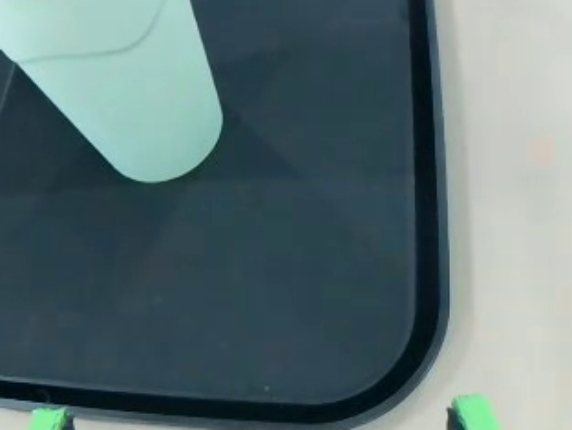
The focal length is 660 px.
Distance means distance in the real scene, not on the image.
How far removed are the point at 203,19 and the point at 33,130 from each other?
11.8 cm

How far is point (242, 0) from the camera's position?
1.239 ft

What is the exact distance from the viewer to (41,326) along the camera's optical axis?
310 millimetres

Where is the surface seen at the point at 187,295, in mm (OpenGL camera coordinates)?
(-46, -38, -307)

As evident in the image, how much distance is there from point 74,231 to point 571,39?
0.951 feet

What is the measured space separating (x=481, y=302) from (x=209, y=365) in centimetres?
12.6

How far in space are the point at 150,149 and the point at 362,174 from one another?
0.335 feet

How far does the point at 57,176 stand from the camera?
34.6 centimetres

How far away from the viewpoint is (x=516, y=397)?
10.56 inches

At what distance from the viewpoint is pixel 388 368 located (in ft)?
0.919

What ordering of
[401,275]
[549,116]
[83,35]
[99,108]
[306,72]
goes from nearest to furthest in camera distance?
[83,35] → [99,108] → [401,275] → [549,116] → [306,72]

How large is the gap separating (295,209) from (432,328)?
0.088 metres

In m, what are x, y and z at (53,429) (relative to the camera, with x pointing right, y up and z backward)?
(-0.046, -0.042, -0.121)

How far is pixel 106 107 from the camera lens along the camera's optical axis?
0.264 metres

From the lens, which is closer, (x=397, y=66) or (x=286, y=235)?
(x=286, y=235)

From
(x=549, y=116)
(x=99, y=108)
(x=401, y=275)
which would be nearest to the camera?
(x=99, y=108)

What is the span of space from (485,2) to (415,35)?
5.2cm

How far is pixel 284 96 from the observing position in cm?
34.5

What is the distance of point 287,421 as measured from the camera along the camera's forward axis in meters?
0.265

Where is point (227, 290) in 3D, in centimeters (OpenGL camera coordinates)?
(-2.7, -3.5, -30.5)

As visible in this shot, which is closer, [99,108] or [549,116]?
[99,108]

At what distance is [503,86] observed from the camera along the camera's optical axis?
13.08 inches
